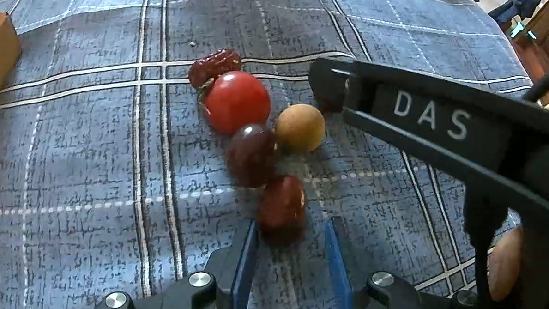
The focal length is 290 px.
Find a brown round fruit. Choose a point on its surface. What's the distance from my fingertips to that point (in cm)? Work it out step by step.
Where the fingertips would meet: at (290, 226), depth ≈ 13.1 cm
Brown round fruit: at (300, 125), depth ≈ 13.8 cm
Ahead = object depth - fingertip depth = 13.8 - 13.1 = 0.7 cm
Right of the fingertips ≈ 0.5 cm
Down from the fingertips ≈ -4.8 cm
Straight-line distance = √(ahead² + right² + down²) = √(0.7² + 0.5² + (-4.8)²) = 4.9 cm
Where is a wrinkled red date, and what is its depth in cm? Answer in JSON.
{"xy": [211, 66], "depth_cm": 14.5}
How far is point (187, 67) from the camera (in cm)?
15.9
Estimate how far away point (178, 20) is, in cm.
17.4
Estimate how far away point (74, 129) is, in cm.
12.3
